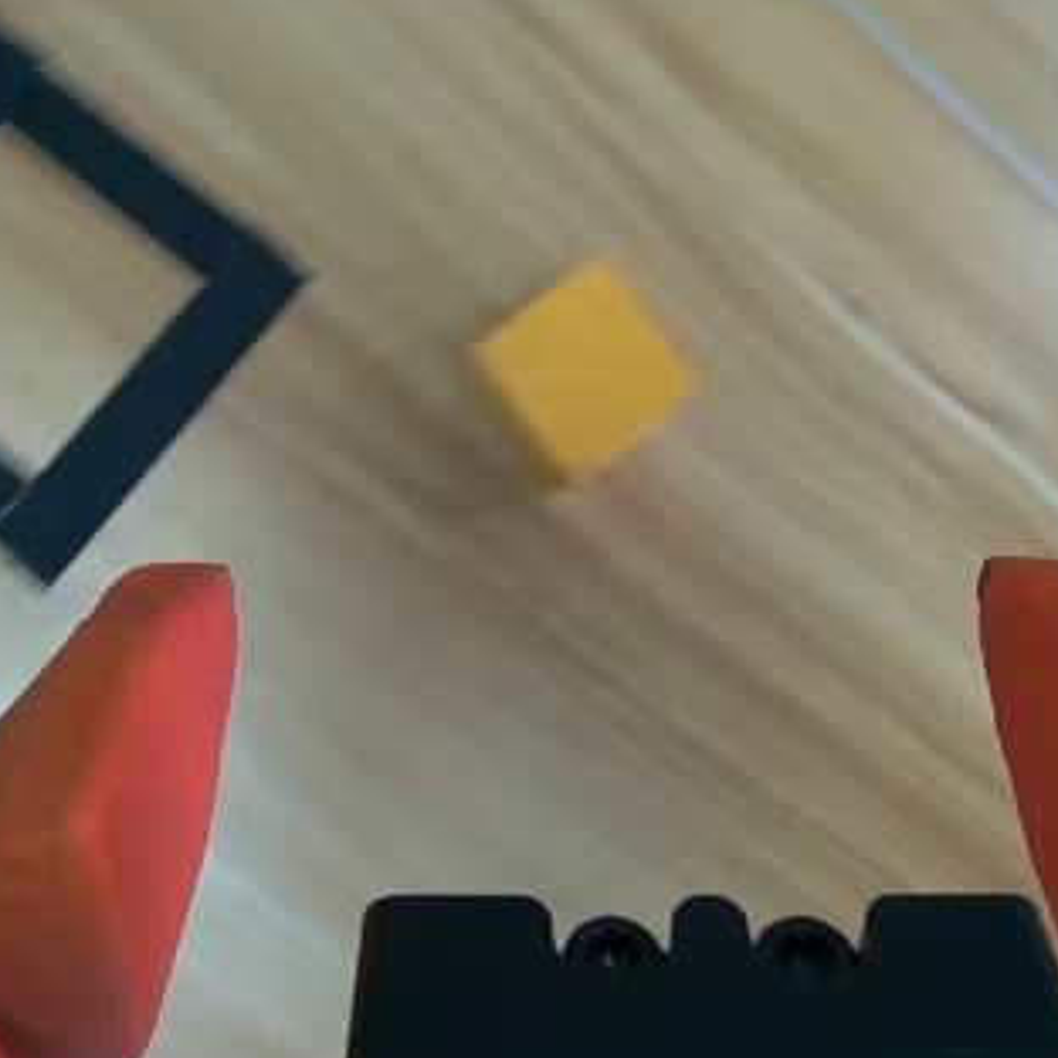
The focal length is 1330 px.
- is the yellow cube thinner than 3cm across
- no
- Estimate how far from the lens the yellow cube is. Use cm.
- 31.5cm or so.
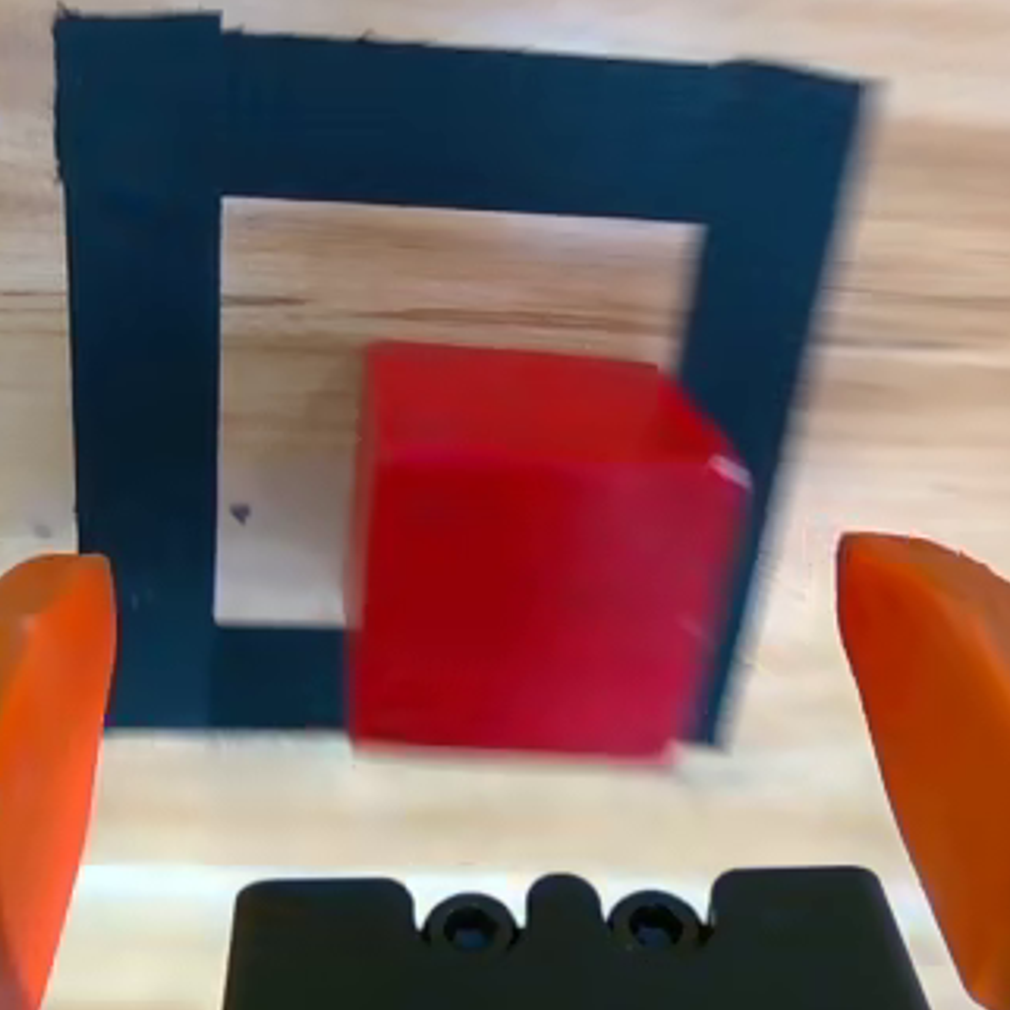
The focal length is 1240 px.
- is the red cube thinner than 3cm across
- no
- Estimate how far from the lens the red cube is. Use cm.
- 13.4cm or so.
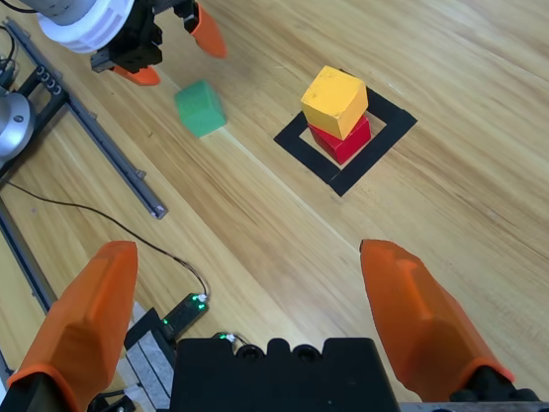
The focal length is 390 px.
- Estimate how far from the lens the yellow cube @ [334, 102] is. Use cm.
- 32.1cm or so.
